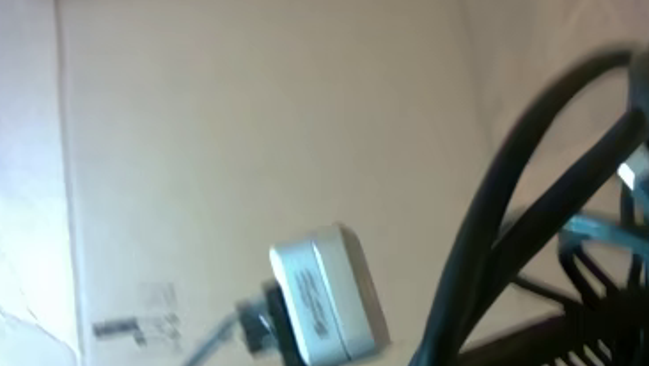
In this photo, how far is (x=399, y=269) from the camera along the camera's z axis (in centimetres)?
90.3

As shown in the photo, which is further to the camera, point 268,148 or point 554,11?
point 268,148

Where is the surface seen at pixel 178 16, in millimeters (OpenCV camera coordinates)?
(-230, -267, 981)

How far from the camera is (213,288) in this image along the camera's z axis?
92.1cm

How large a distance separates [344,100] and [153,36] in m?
0.324

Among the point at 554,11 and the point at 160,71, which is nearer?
the point at 554,11

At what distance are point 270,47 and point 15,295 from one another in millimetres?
545

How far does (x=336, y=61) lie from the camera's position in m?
0.950

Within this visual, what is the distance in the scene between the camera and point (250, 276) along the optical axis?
0.919 metres

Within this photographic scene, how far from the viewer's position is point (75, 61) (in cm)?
99.2

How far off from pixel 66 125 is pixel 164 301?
32.0 centimetres

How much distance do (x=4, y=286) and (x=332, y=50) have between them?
0.620 metres

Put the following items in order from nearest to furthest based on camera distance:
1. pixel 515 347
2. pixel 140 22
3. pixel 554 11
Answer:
pixel 515 347 → pixel 554 11 → pixel 140 22

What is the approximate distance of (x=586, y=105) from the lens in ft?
1.662

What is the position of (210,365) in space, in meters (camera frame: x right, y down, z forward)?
(-0.170, 0.277, 0.901)

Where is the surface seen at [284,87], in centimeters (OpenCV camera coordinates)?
(-6.0, -15.2, 95.2)

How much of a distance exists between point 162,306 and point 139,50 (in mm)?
408

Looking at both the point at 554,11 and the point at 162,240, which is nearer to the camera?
the point at 554,11

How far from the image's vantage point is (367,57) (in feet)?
3.106

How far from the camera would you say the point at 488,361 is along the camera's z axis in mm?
168

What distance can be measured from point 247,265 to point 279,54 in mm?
341

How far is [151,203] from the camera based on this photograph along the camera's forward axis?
0.949 metres

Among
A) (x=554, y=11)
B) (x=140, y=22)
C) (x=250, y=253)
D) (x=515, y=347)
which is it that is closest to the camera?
(x=515, y=347)
